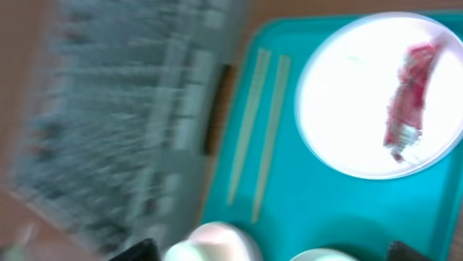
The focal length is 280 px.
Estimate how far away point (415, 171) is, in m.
0.29
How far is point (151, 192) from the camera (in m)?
0.37
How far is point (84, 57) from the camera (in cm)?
67.6
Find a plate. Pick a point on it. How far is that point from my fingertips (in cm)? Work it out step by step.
Where the fingertips would meet: at (270, 254), depth ≈ 9.5 cm
Plate: at (348, 84), depth ≈ 34.9 cm
Forward = object depth - fingertip depth = 34.9 - 9.5 = 25.4 cm
Right of the fingertips ≈ 9.8 cm
Down from the fingertips ≈ -12.1 cm
Straight-line distance = √(forward² + right² + down²) = √(25.4² + 9.8² + (-12.1)²) = 29.8 cm
